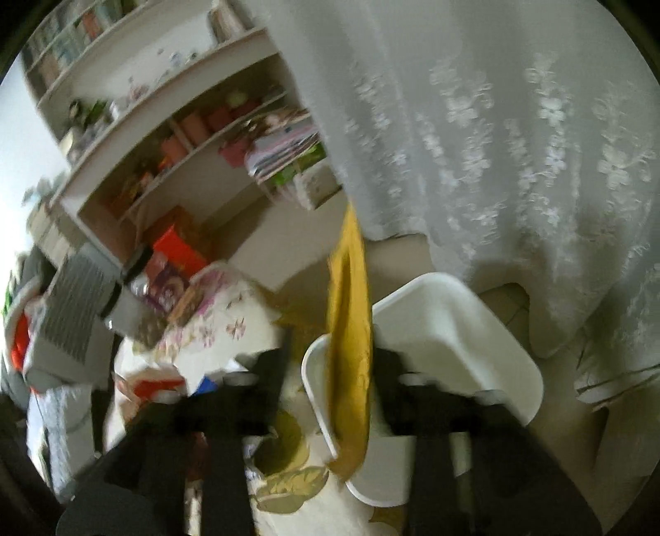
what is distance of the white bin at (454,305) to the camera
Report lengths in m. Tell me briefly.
The camera is 0.309 m from the white bin at (454,305).
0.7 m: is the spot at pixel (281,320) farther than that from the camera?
no
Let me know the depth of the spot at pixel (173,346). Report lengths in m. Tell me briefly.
Looks like 0.423 m.
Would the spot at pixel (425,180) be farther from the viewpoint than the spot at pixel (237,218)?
no
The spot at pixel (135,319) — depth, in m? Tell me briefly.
Depth: 0.416 m.
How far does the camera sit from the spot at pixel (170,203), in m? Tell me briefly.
Around 1.075 m.
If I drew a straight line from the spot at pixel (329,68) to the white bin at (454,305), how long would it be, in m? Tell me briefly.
Roughly 0.465 m.
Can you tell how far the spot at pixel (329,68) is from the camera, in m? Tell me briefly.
Roughly 0.372 m from the viewpoint.
